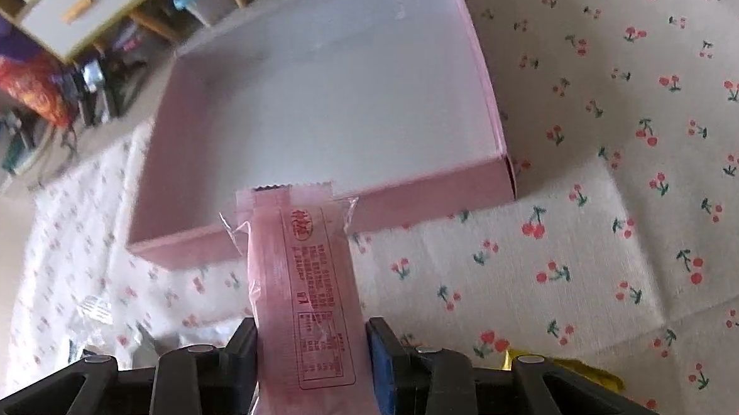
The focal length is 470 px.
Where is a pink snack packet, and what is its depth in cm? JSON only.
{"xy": [314, 373], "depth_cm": 12.1}
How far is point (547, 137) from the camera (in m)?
0.239
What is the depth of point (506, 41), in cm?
28.0
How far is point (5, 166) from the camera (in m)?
1.555
